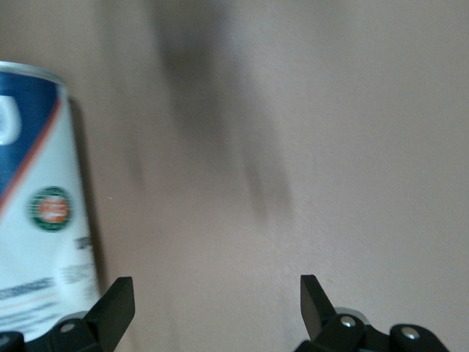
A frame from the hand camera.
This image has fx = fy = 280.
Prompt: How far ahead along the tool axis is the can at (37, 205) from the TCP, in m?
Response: approx. 0.026 meters

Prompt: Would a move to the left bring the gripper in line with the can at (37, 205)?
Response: yes

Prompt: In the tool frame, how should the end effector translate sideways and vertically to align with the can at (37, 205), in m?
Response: left by 0.120 meters, then up by 0.038 meters

